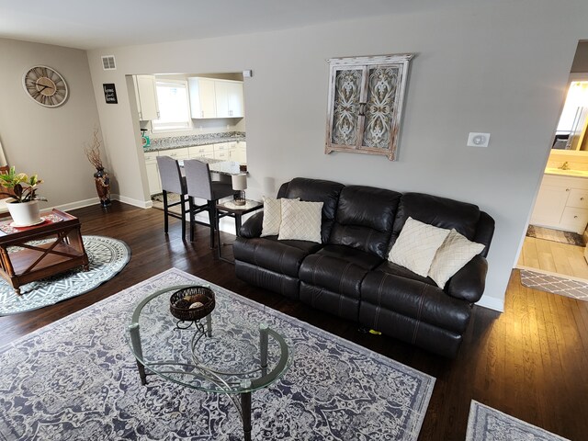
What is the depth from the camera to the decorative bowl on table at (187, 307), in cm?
196.8
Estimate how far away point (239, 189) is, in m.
3.574
